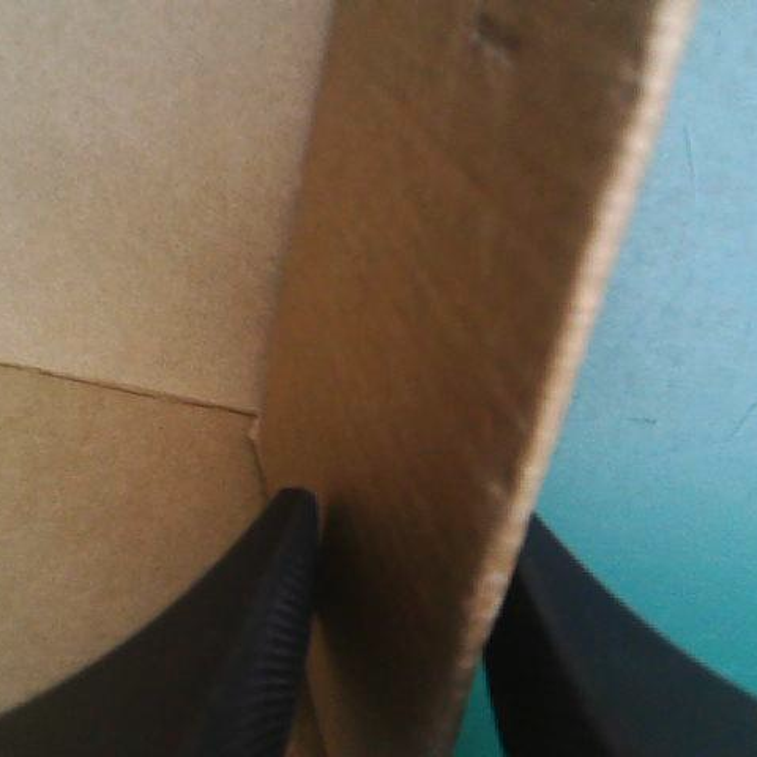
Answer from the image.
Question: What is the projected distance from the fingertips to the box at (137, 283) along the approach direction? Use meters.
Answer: About 0.070m.

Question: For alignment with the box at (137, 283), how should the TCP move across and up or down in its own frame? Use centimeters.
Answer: Left by 6.0cm, up by 2.2cm.

